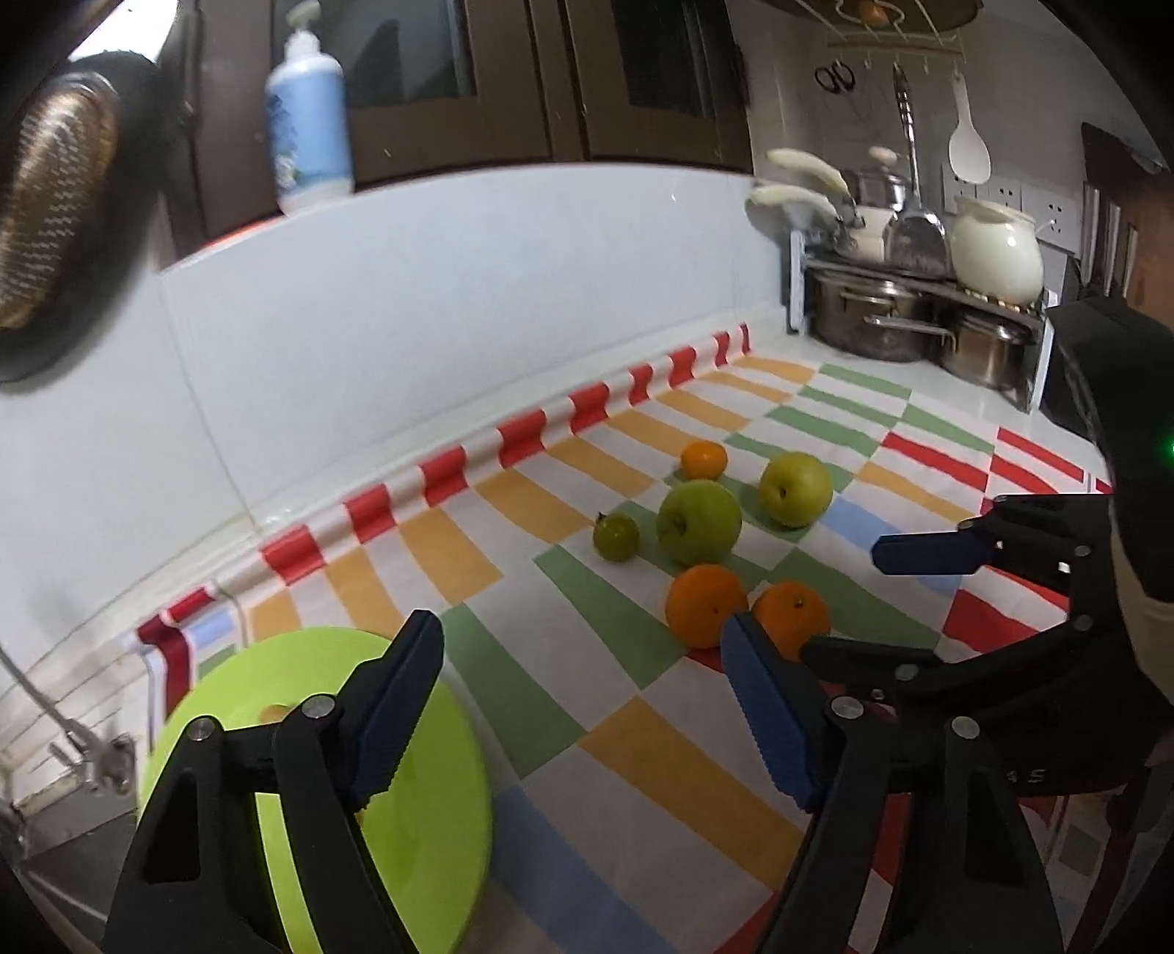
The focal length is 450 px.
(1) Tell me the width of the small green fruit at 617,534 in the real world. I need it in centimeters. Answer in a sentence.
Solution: In reality, the small green fruit at 617,534 is 2.8 centimeters wide.
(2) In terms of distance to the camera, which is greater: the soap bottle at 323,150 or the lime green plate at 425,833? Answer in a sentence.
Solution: In terms of distance to the camera, between the soap bottle at 323,150 and the lime green plate at 425,833 the larger belongs to the soap bottle.
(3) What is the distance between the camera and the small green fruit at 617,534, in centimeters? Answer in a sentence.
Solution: Measured from the camera, the small green fruit at 617,534 is 26.5 centimeters away.
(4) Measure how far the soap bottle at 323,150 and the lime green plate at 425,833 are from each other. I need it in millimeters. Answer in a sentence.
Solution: Taking depth into account, the soap bottle at 323,150 and the lime green plate at 425,833 are 399 millimeters apart.
